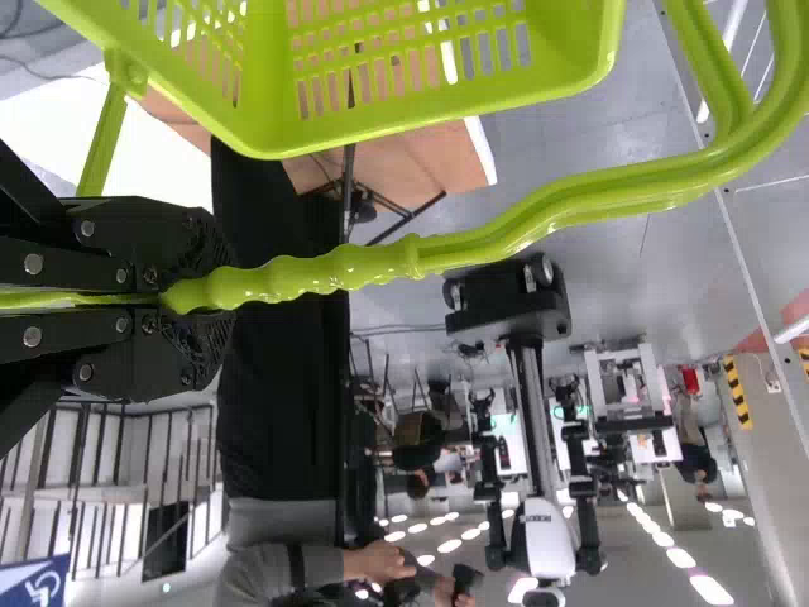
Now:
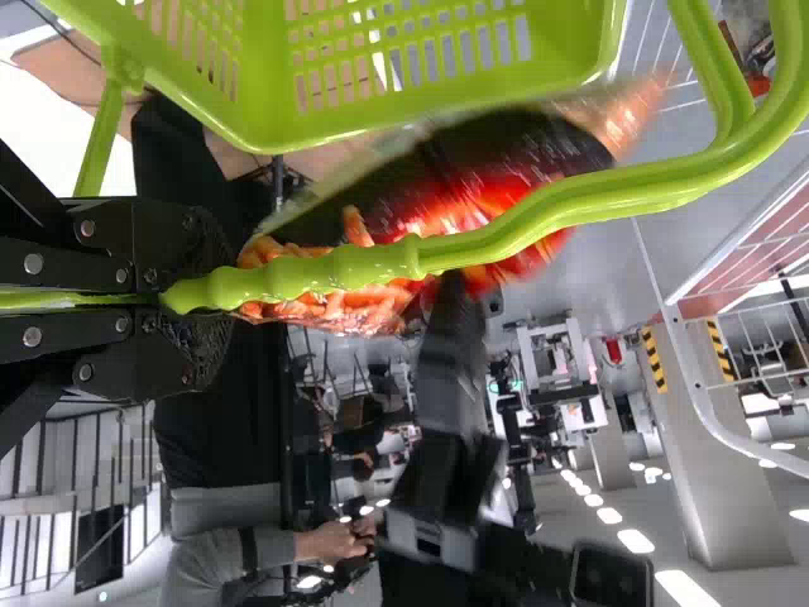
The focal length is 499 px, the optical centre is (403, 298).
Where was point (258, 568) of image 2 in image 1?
[306, 584]
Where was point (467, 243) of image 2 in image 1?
moved
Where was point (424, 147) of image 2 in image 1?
moved
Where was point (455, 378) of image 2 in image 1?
moved
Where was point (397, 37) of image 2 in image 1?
moved
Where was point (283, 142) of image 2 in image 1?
moved
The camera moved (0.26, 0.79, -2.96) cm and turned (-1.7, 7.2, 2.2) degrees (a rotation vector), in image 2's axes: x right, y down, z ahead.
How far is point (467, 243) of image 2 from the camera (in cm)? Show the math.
Same point in image 1: it moved, so can't triangulate
Depth ≈ 16.0 cm
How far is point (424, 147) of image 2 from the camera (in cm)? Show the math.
Same point in image 1: it moved, so can't triangulate
Depth ≈ 23.3 cm
